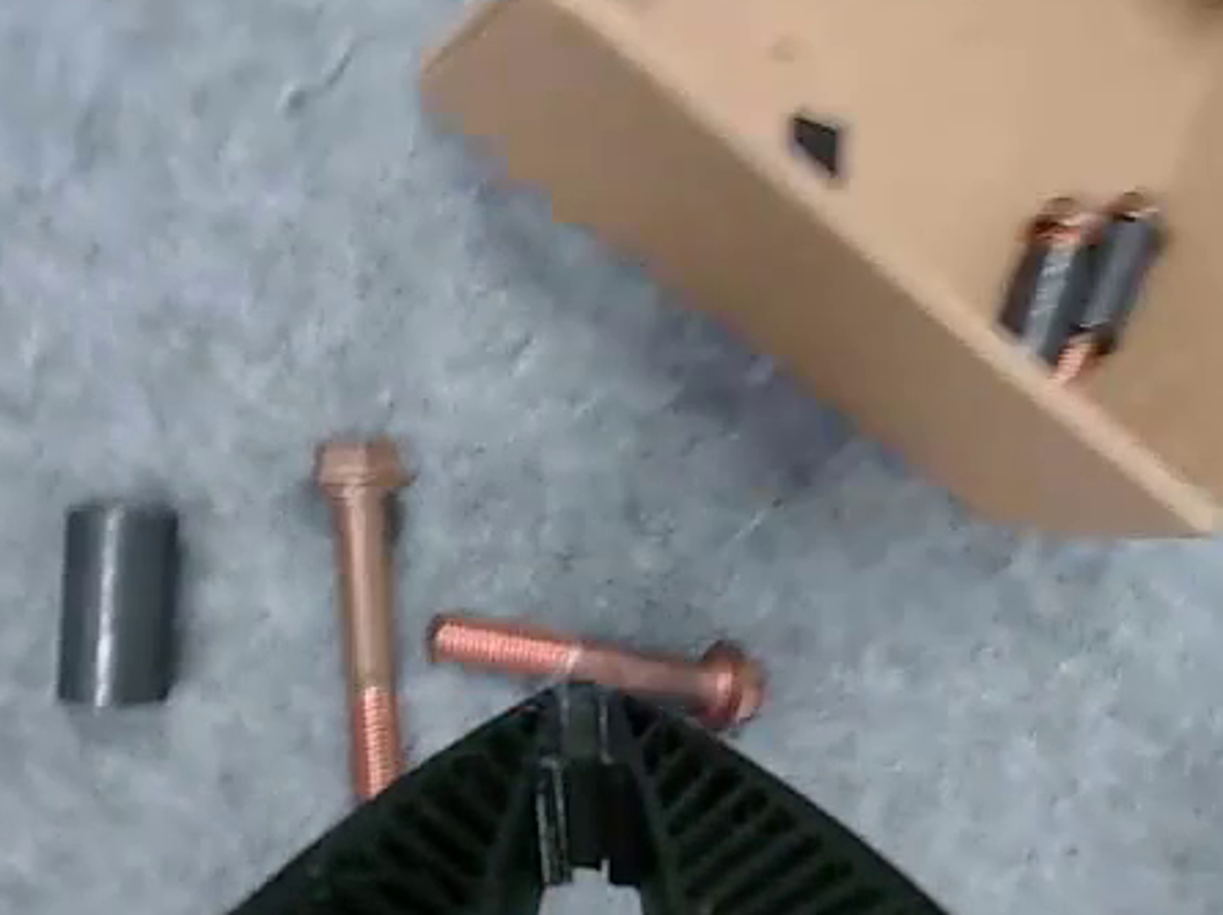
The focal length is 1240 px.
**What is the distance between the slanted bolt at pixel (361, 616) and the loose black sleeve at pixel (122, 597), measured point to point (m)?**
about 0.041 meters

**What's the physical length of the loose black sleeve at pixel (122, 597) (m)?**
about 0.034 meters

